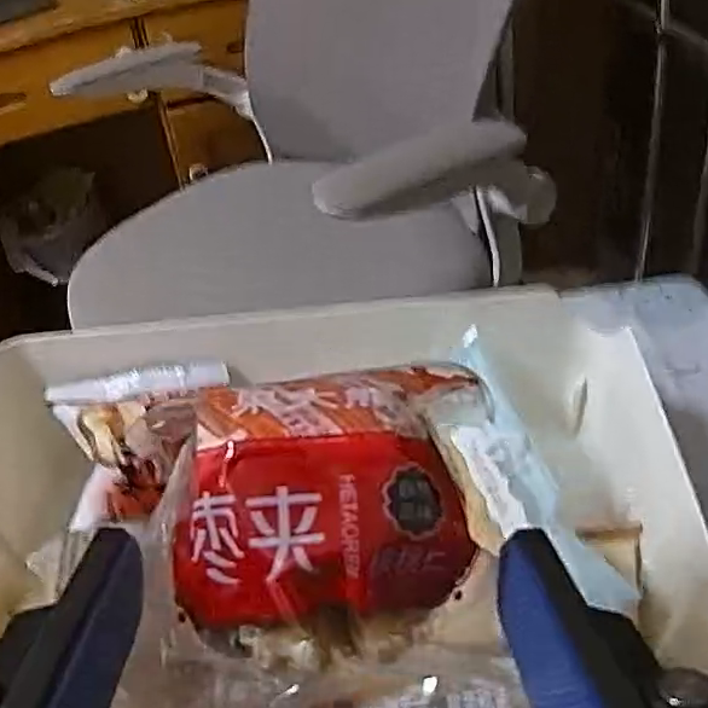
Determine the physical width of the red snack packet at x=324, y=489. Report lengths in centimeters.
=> 4.0 cm
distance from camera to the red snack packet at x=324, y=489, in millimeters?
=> 105 mm
